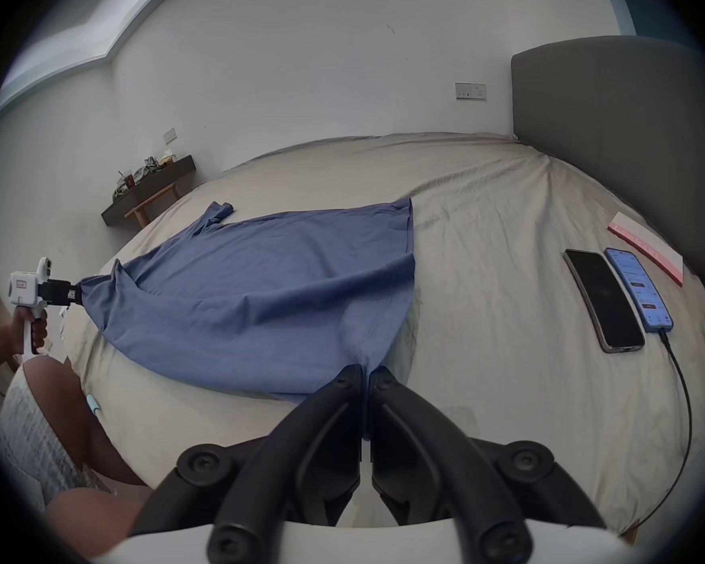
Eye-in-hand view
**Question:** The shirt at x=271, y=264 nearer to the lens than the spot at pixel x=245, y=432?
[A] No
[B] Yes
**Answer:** [A] No

